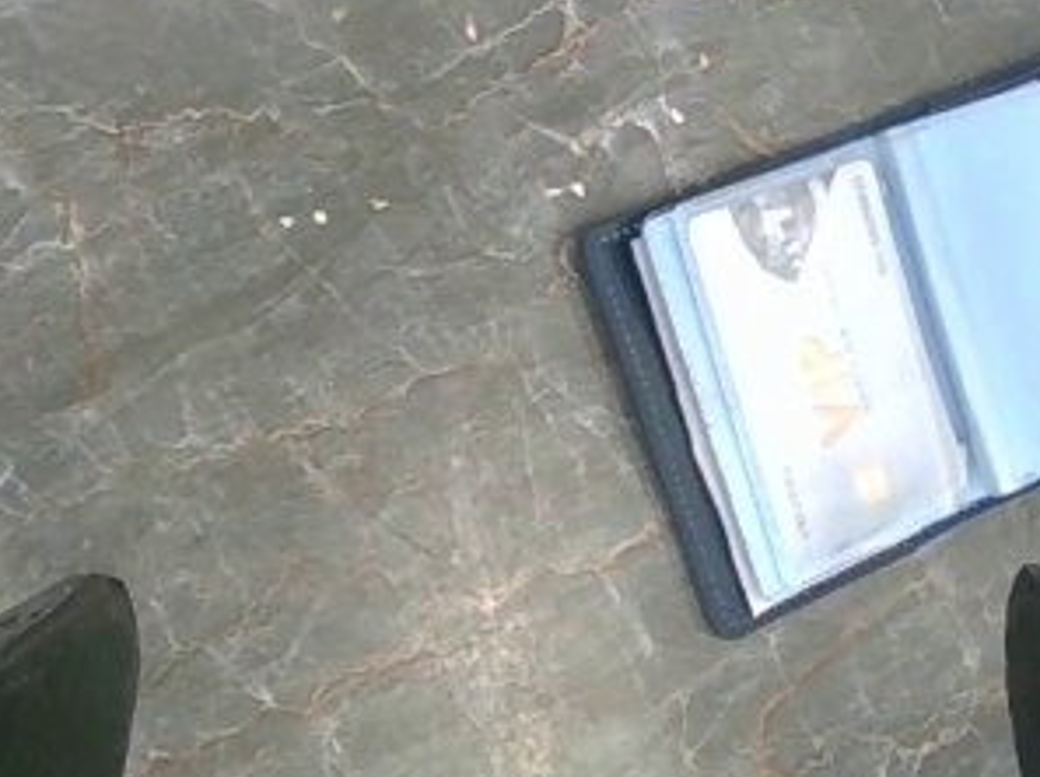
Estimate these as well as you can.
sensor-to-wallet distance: 37 cm
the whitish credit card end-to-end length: 9 cm
